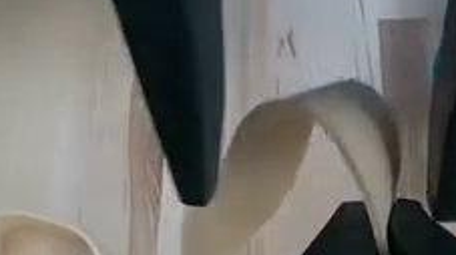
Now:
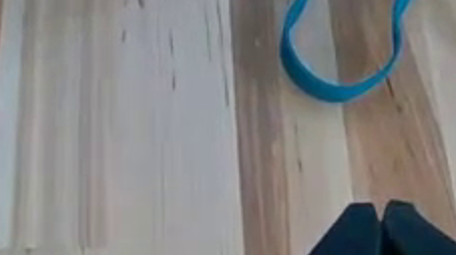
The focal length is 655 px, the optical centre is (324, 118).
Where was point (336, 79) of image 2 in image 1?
out of view
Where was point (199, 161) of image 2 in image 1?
hidden
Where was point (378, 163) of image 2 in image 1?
out of view
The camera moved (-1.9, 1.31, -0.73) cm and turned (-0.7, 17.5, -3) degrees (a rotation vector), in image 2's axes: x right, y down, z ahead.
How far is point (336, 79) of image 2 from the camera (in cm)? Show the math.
Same point in image 1: out of view, so can't triangulate
Depth by eye ≈ 27.4 cm
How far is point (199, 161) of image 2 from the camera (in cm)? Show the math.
Same point in image 1: hidden, so can't triangulate
Depth by eye ≈ 24.4 cm
